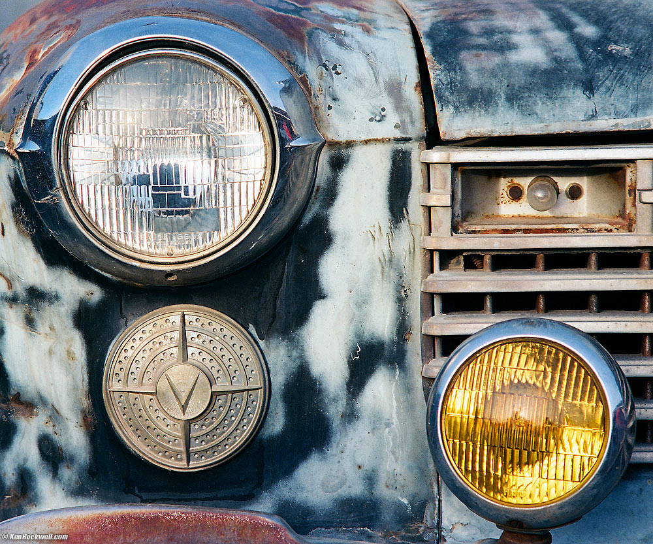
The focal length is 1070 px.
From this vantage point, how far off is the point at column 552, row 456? approximately 743 millimeters
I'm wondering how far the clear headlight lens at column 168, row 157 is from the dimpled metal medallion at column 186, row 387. approximately 190 millimeters
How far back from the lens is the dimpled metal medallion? approximately 883 millimeters
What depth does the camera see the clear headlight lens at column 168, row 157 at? approximately 852 millimeters
